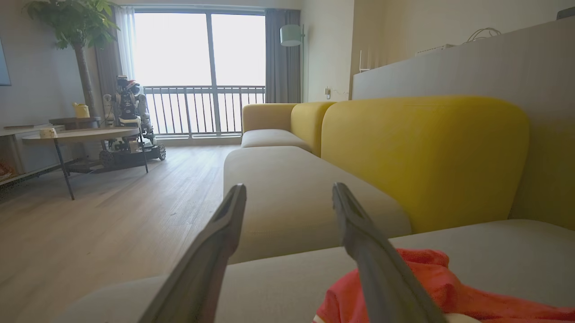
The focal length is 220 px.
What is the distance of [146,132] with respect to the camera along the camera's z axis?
2.299 m

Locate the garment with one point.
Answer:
[426,286]

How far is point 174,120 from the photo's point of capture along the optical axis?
10.289 ft

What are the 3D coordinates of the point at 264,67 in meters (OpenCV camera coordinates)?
(-0.312, -1.264, 3.190)

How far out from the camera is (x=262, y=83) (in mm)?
3229

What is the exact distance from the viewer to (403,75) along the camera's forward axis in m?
1.140

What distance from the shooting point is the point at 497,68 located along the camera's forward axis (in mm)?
681

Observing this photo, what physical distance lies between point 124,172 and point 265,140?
4.626ft

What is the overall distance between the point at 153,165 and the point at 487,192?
8.306 feet

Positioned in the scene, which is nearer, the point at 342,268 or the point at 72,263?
the point at 342,268

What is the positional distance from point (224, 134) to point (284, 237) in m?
2.873

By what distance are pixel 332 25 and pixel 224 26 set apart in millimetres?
1748

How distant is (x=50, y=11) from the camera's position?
1884 mm

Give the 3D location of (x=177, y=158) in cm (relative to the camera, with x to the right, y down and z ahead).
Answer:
(-123.8, 5.1, 250.5)

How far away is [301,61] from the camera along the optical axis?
3089mm

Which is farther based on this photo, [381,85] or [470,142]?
[381,85]

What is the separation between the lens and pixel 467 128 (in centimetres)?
58.5

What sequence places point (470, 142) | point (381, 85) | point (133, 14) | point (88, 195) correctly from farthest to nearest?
1. point (133, 14)
2. point (88, 195)
3. point (381, 85)
4. point (470, 142)
